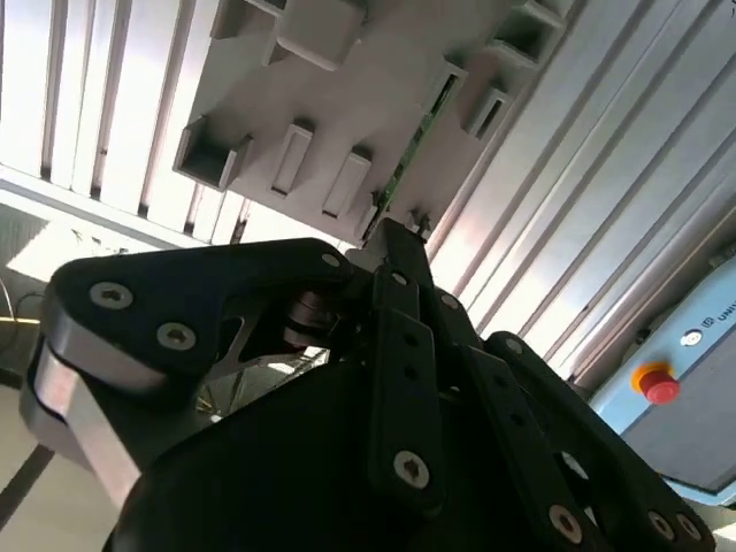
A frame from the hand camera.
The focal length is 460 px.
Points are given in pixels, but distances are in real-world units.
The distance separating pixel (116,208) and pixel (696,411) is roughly 56.7 centimetres.
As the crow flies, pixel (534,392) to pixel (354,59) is 27.1 centimetres.
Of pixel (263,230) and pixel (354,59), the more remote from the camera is pixel (263,230).
